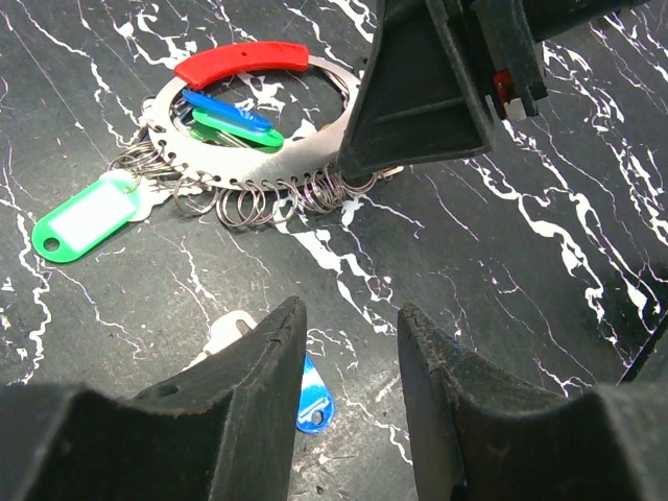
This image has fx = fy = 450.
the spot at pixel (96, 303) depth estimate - 20.3 cm
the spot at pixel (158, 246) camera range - 21.9 cm
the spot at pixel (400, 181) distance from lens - 27.8 cm
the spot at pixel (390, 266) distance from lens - 25.5 cm
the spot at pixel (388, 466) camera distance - 21.8 cm
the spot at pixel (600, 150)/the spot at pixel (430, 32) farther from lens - the spot at pixel (600, 150)
